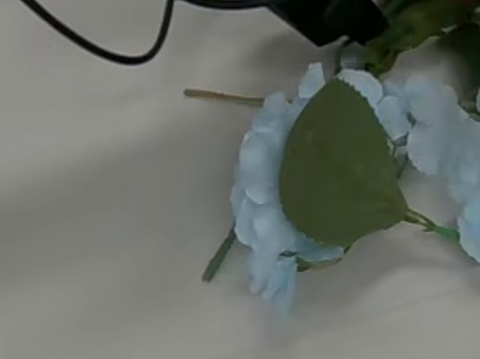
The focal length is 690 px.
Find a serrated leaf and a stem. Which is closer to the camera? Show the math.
Serrated leaf: at (339, 171), depth ≈ 36.6 cm
Stem: at (196, 94), depth ≈ 51.7 cm
Compare the depths: 36.6 < 51.7
Closer to the camera: serrated leaf
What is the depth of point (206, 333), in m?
0.42
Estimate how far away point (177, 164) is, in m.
0.49
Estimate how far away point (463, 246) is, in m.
0.42
